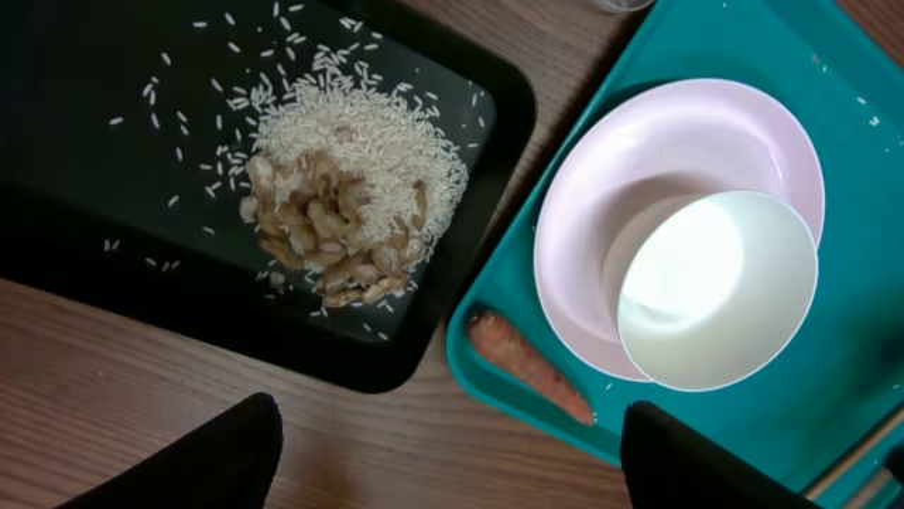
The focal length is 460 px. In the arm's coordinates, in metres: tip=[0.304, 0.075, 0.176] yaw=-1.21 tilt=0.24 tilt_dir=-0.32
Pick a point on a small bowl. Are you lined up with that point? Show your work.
Small bowl: at (723, 269)
Where the gripper would land: (404, 237)
Gap right in the image ≈ 0.203 m
Gap up in the image ≈ -0.026 m
Image right, in the arm's axes = (cos(yaw), sin(yaw)) = (cos(-1.21), sin(-1.21)) = (0.353, -0.936)
Image up, in the arm's axes = (-sin(yaw), cos(yaw)) = (0.936, 0.353)
Move = gap right × image right + gap up × image up = 0.203 × (0.353, -0.936) + (-0.026) × (0.936, 0.353) = (0.047, -0.199) m
Goal = tip + move = (0.304, 0.075) + (0.047, -0.199) = (0.351, -0.124) m
Length of the move = √(0.047² + (-0.199)²) = 0.204 m
Lined up (within 0.02 m)? 0.204 ≥ 0.02, so no
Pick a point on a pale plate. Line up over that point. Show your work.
Pale plate: at (701, 139)
Where the gripper would land: (404, 237)
Gap right in the image ≈ 0.175 m
Gap up in the image ≈ 0.054 m
Image right, in the arm's axes = (cos(yaw), sin(yaw)) = (cos(-1.21), sin(-1.21)) = (0.353, -0.936)
Image up, in the arm's axes = (-sin(yaw), cos(yaw)) = (0.936, 0.353)
Move = gap right × image right + gap up × image up = 0.175 × (0.353, -0.936) + 0.054 × (0.936, 0.353) = (0.112, -0.145) m
Goal = tip + move = (0.304, 0.075) + (0.112, -0.145) = (0.416, -0.070) m
Length of the move = √(0.112² + (-0.145)²) = 0.183 m
Already lined up (within 0.02 m)? 0.183 ≥ 0.02, so no
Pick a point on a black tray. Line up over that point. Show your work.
Black tray: at (92, 174)
Where the gripper would land: (404, 237)
Gap right in the image ≈ -0.159 m
Gap up in the image ≈ 0.034 m
Image right, in the arm's axes = (cos(yaw), sin(yaw)) = (cos(-1.21), sin(-1.21)) = (0.353, -0.936)
Image up, in the arm's axes = (-sin(yaw), cos(yaw)) = (0.936, 0.353)
Move = gap right × image right + gap up × image up = -0.159 × (0.353, -0.936) + 0.034 × (0.936, 0.353) = (-0.024, 0.161) m
Goal = tip + move = (0.304, 0.075) + (-0.024, 0.161) = (0.280, 0.236) m
Length of the move = √((-0.024)² + 0.161²) = 0.163 m
Already lined up (within 0.02 m)? 0.163 ≥ 0.02, so no
